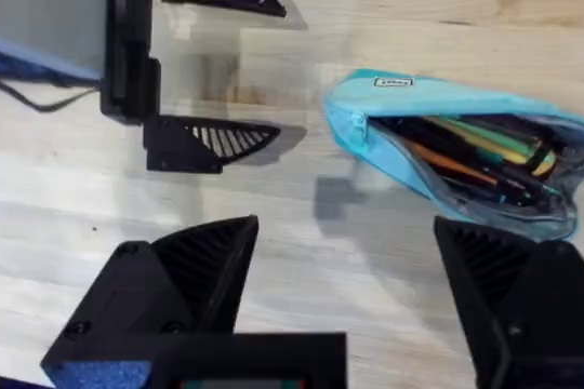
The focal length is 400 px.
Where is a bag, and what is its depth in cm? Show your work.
Position in the image: (464, 151)
Opposite edges: (325, 114), (582, 182)
Size in the image = sqrt((582 - 325)^2 + (182 - 114)^2) = 266 px
Real size: about 22.3 cm
Distance from the camera = focal length * real size / size in the image = 400 * 22.3 / 266 = 33.5 cm
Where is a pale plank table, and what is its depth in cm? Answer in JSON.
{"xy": [313, 259], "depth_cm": 40.9}
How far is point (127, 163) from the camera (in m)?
0.435
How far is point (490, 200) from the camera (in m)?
0.338
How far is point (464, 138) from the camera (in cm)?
33.9
